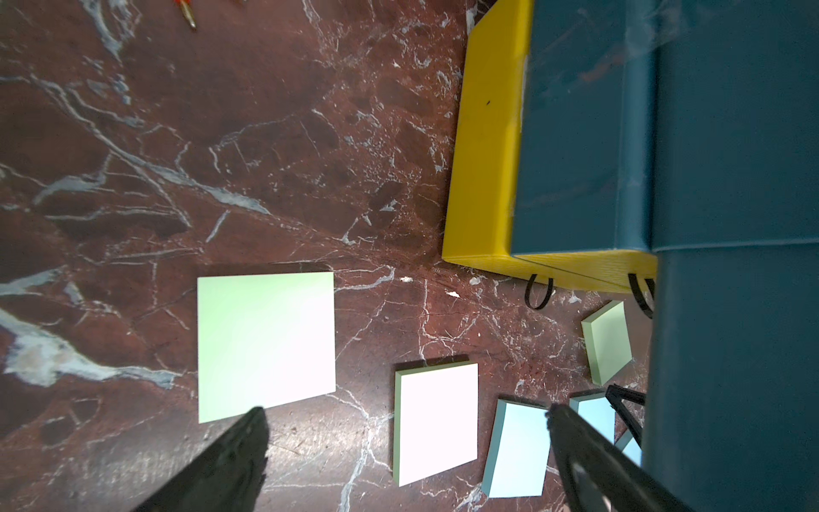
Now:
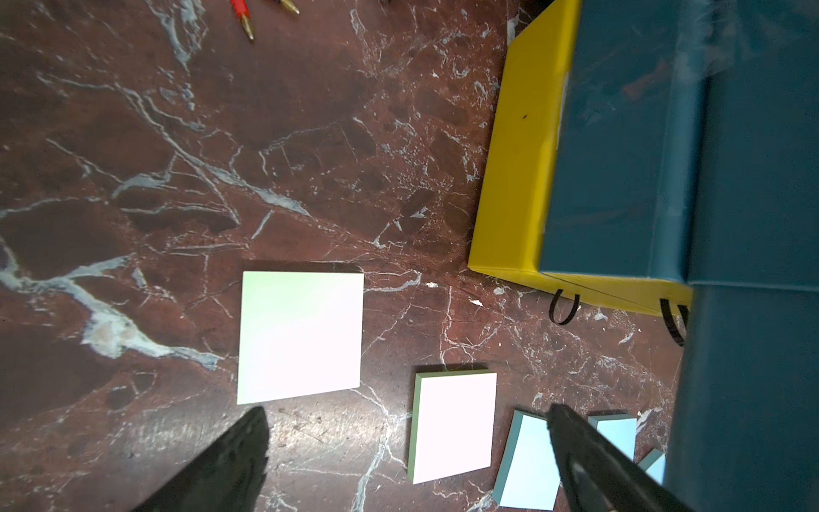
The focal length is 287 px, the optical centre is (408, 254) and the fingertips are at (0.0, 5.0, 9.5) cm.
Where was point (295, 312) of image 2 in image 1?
[260, 317]
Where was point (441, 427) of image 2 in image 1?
[425, 424]
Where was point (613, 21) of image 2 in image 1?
[566, 1]
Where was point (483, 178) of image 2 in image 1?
[452, 167]
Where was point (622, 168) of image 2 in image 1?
[584, 144]
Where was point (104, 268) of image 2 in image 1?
[29, 284]
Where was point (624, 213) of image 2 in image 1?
[588, 188]
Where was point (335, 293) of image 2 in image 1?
[304, 294]
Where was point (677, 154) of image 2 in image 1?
[634, 126]
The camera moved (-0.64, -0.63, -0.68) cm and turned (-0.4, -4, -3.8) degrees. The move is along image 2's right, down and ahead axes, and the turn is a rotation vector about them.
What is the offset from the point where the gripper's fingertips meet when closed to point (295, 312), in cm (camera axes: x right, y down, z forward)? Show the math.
Same point in image 1: (260, 317)
Lens distortion: small
With the camera's turn undone = (260, 317) rotated by (0.4, 4, 3.8) degrees = (281, 304)
Shift in x = 281 - 295 = -14 px
Pixels from centre = 281 - 408 = -127 px
Depth = (focal length * move right - pixels from centre * move ahead) / shift = (287 * (-0.64) - (-127) * (-0.68)) / (-14) = (-183.68 - 86.36) / (-14) = -270.04 / (-14) = 19.3 cm
Right of the camera ≈ -7.6 cm
Down from the camera ≈ 3.6 cm
Offset = (right, down, depth) - fingertips = (-7.6, 3.6, 19.3) - (0.0, 5.0, 9.5) = (-7.6, -1.4, 9.8) cm
If I closed now, would that point be between the fingertips? no
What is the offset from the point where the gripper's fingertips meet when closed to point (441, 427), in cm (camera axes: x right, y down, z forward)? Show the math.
Same point in image 1: (425, 424)
Lens distortion: small
With the camera's turn undone = (425, 424) rotated by (0.4, 4, 3.8) degrees = (434, 424)
Shift in x = 434 - 441 = -7 px, too small to triangulate
Depth by eye ≈ 23.8 cm
Right of the camera ≈ 2.8 cm
Down from the camera ≈ 13.4 cm
Offset = (right, down, depth) - fingertips = (2.8, 13.4, 23.8) - (0.0, 5.0, 9.5) = (2.8, 8.4, 14.3) cm
If I closed now, would that point be between the fingertips? no
